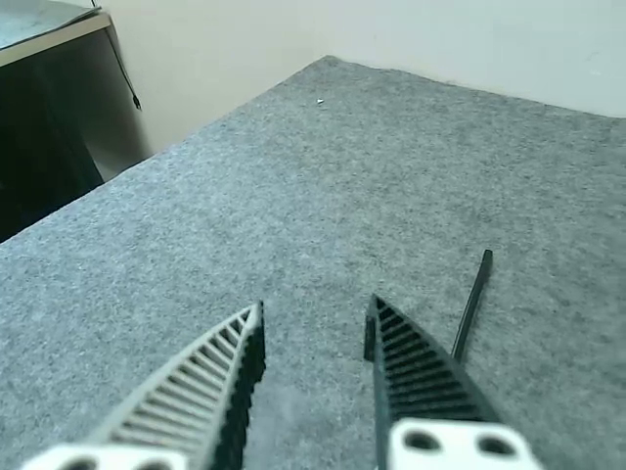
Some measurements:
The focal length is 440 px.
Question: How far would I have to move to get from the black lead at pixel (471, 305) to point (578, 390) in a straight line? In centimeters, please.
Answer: About 6.9 centimeters apart.

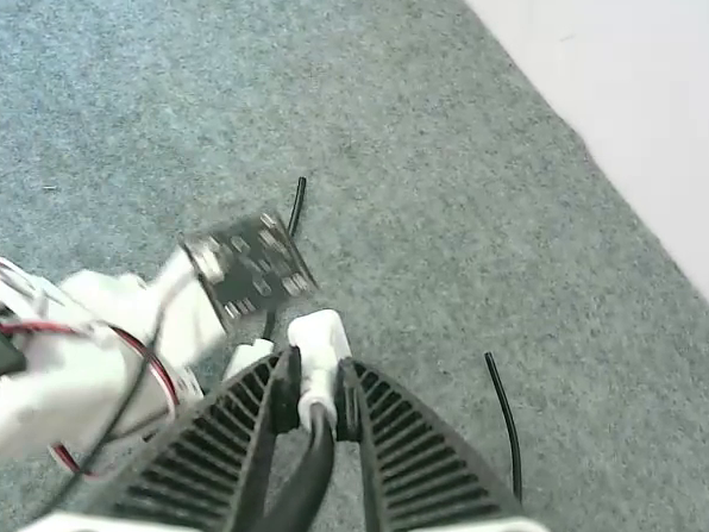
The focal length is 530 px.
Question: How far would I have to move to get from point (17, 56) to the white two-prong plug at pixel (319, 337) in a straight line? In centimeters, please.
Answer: About 38.2 centimeters apart.

